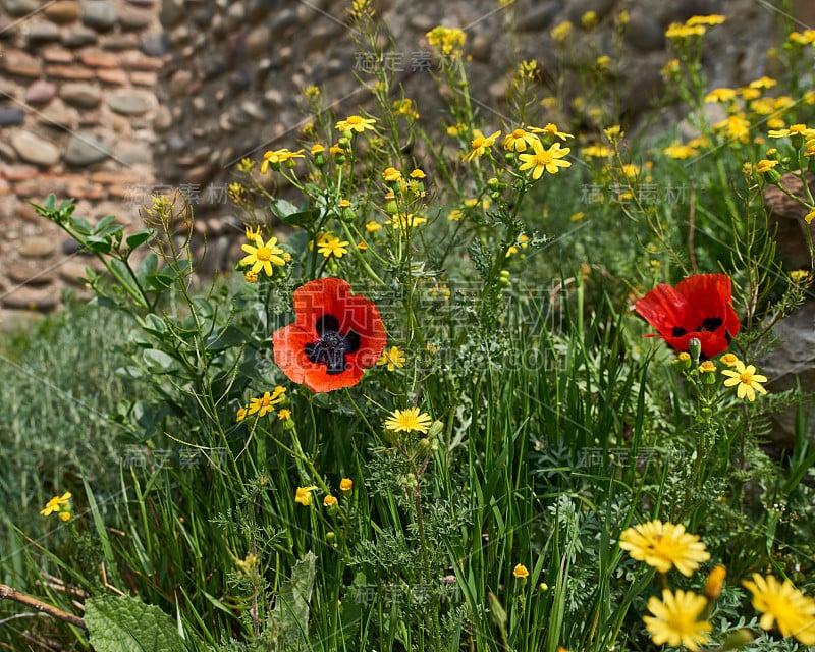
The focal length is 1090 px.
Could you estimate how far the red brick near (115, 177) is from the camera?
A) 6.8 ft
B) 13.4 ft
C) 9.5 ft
B
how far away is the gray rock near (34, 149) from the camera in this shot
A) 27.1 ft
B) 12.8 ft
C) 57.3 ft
B
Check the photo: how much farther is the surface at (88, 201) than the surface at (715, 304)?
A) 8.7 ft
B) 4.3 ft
A
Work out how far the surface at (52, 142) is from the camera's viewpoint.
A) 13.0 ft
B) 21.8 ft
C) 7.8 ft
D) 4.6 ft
A
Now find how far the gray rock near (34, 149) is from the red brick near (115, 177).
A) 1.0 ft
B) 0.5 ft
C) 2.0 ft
A
